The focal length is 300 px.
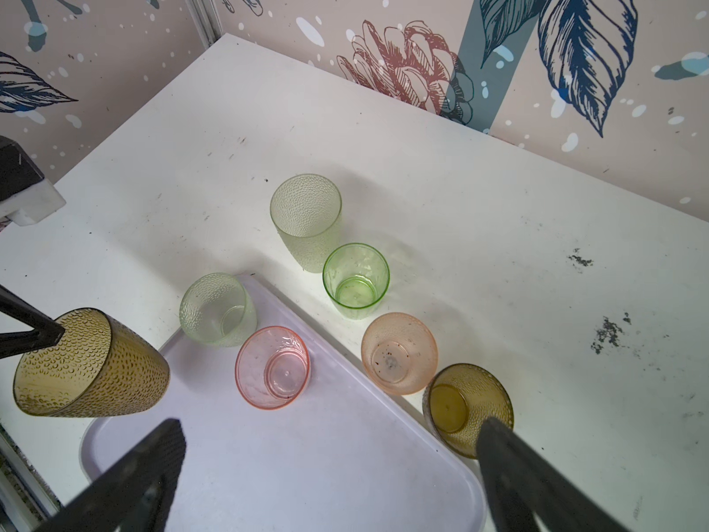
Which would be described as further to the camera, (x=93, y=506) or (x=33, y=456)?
(x=33, y=456)

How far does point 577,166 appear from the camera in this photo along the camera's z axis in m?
0.493

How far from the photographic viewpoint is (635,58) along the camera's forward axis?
0.374 meters

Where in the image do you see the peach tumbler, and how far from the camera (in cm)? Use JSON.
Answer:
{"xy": [399, 353], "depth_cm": 36.8}

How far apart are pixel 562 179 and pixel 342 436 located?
46.2 centimetres

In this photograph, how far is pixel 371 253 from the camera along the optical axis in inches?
13.70

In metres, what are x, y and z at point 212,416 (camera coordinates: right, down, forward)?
(-0.168, 0.165, 0.341)

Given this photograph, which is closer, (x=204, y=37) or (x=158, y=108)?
(x=158, y=108)

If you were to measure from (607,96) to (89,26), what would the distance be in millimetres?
814

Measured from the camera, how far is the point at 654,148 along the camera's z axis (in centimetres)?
42.9

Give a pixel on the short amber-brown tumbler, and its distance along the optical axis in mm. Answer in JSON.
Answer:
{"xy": [466, 404], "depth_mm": 347}

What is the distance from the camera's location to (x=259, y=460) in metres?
0.325

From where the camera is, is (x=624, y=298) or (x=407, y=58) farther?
(x=407, y=58)

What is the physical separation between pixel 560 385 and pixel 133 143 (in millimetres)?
733

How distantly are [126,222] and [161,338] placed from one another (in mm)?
198

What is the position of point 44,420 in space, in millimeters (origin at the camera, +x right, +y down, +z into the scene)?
(-379, 176, 337)

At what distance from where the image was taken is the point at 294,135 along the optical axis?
51.3 centimetres

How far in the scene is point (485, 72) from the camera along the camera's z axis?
462 millimetres

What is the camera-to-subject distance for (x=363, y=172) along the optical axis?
0.481 m
